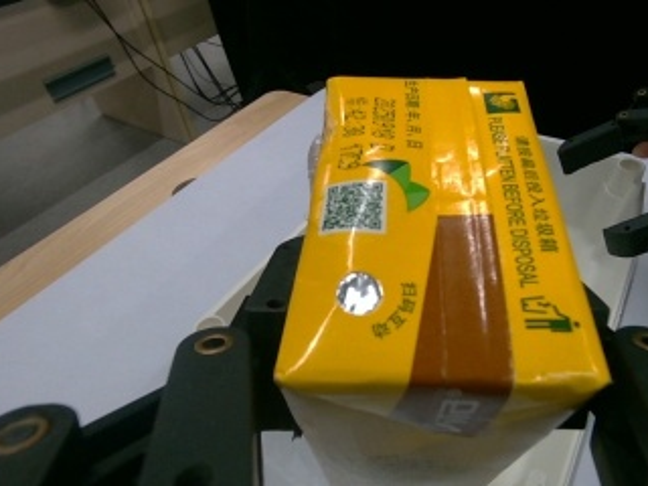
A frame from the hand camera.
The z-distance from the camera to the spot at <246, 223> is 17.4 inches.
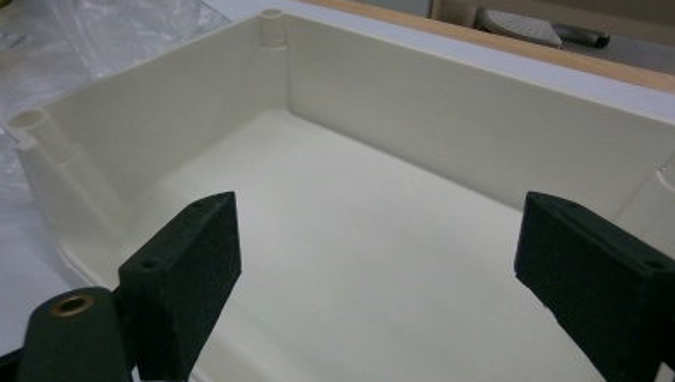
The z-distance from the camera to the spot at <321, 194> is 9.9 inches.
